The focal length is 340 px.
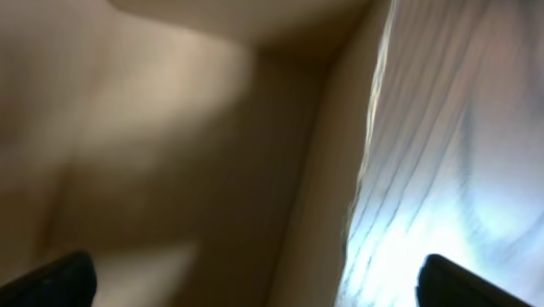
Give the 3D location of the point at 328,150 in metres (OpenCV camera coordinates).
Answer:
(0.025, -0.001, 0.155)

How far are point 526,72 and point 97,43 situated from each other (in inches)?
10.13

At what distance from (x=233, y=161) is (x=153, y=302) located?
92mm

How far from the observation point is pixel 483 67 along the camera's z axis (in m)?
0.209

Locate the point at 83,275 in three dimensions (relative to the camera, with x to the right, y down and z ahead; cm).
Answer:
(-5.1, 3.3, 8.9)

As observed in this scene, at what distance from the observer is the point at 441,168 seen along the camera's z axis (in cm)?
20.4

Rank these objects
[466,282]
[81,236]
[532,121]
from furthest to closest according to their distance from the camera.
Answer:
[532,121], [81,236], [466,282]

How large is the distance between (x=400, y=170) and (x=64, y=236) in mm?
199

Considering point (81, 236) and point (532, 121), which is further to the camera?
point (532, 121)

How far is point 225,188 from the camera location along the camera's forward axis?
0.196 metres

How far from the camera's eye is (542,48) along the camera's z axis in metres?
0.212

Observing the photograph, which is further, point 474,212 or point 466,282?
point 474,212

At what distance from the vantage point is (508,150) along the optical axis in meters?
0.207

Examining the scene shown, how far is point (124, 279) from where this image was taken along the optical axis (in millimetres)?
189

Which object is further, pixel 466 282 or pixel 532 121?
pixel 532 121

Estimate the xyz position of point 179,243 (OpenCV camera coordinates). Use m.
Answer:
(-0.053, 0.052, 0.192)

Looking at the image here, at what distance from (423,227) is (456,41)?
0.114 meters

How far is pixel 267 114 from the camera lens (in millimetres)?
199

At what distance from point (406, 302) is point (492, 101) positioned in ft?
0.424

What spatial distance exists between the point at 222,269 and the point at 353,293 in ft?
0.252

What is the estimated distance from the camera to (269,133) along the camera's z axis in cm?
19.9

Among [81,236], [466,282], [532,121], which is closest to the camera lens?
[466,282]

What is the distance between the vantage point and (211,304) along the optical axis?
0.191 metres
